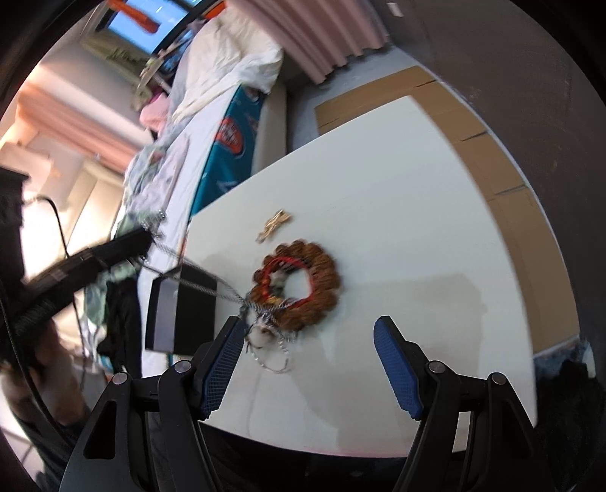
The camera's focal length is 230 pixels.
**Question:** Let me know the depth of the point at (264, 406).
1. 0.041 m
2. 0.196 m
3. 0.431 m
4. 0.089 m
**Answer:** 2

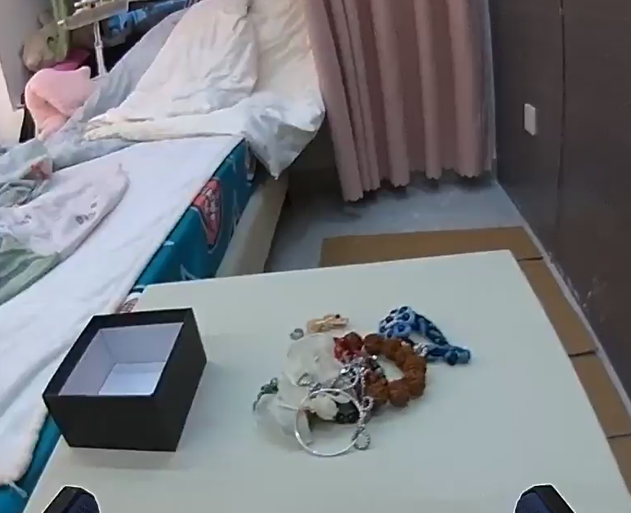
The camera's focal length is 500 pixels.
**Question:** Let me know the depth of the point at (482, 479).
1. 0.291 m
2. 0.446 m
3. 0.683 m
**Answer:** 1

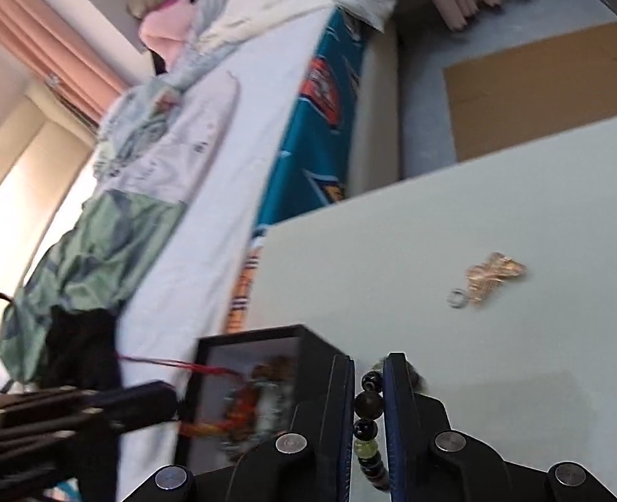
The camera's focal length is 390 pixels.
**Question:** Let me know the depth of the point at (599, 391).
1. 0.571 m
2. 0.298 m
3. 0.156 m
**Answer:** 3

